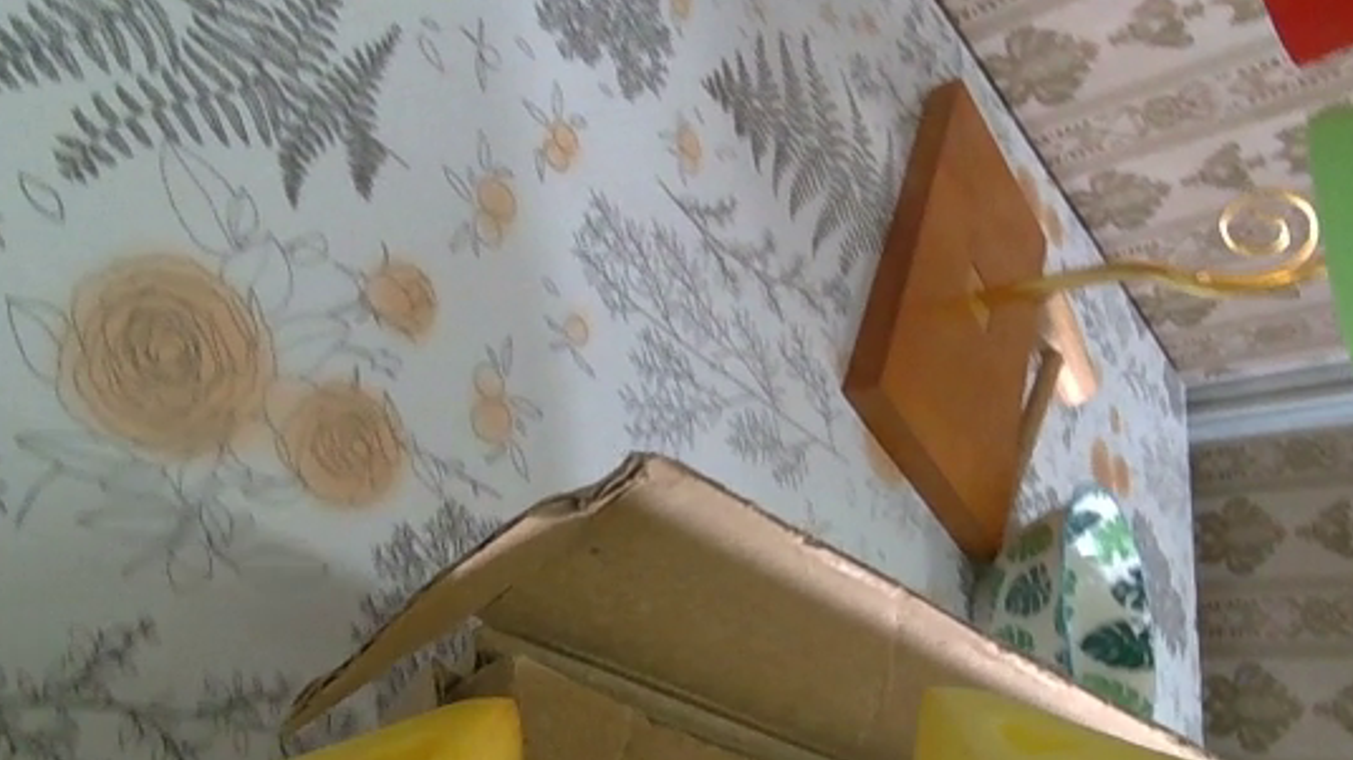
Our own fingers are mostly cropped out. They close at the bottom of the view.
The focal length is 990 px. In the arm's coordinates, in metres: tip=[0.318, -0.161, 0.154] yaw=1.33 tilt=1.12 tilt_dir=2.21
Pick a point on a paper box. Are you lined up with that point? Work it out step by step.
Paper box: pixel (745, 635)
Going straight down, the gripper lands at: (609, 740)
Offset right in the picture ≈ 0.012 m
Offset up in the picture ≈ 0.011 m
Picture right, in the arm's axes = (cos(yaw), sin(yaw)) = (cos(1.33), sin(1.33)) = (0.238, 0.971)
Picture up, in the arm's axes = (-sin(yaw), cos(yaw)) = (-0.971, 0.238)
Move = offset right · picture right + offset up · picture up = 0.012 · (0.238, 0.971) + 0.011 · (-0.971, 0.238) = (-0.008, 0.014) m
Target = tip + move = (0.318, -0.161) + (-0.008, 0.014) = (0.310, -0.147) m
Length of the move = √((-0.008)² + 0.014²) = 0.016 m
Lined up (within 0.02 m)? 0.016 < 0.02, so yes
